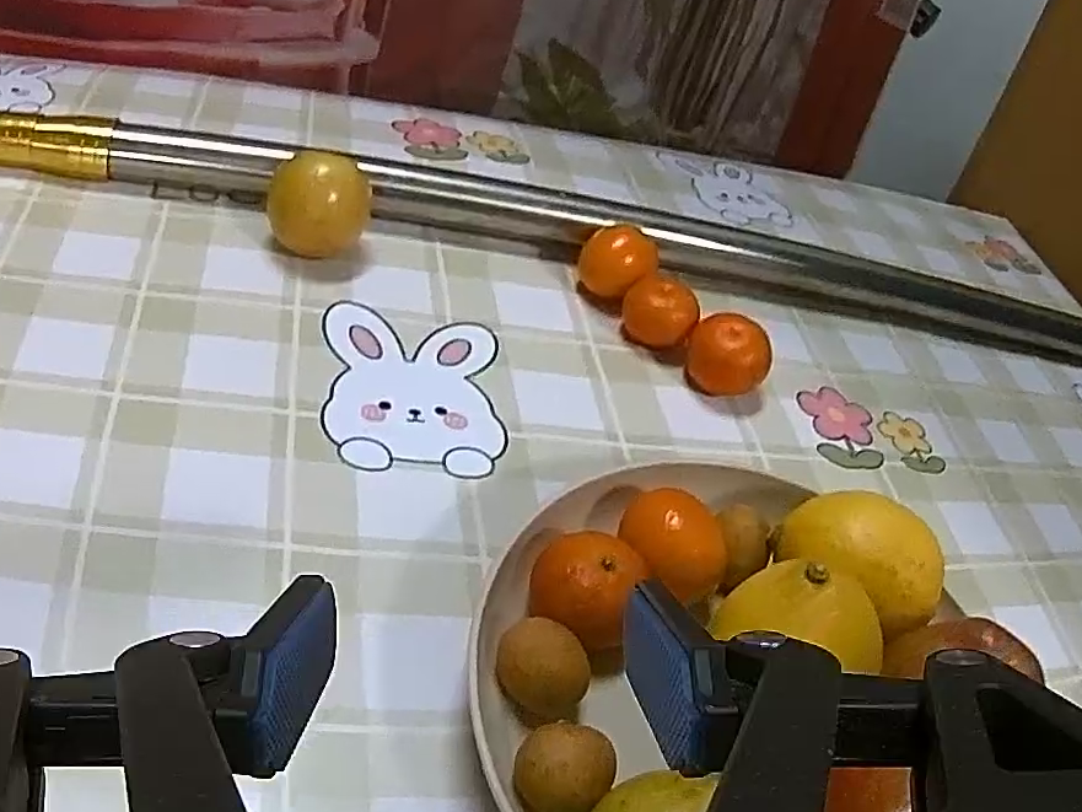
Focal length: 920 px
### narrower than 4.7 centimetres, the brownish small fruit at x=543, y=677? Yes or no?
yes

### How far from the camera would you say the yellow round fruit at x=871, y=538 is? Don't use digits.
twenty-seven centimetres

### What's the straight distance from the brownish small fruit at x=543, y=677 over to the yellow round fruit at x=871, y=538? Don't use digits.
twelve centimetres

